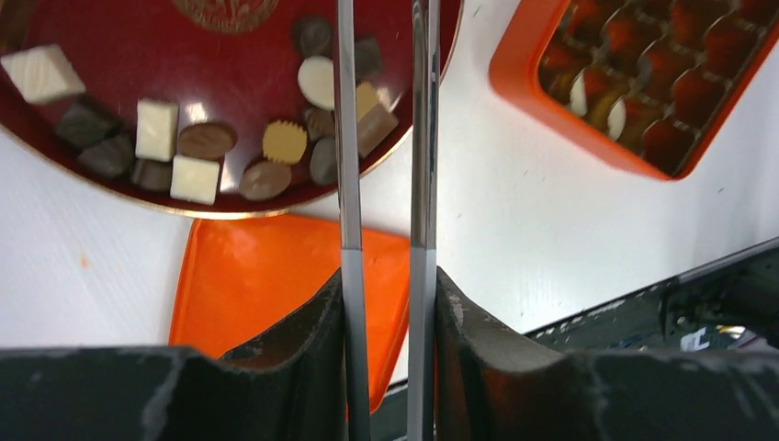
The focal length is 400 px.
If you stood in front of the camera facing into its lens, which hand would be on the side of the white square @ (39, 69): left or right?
right
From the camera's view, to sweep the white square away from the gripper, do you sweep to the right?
no
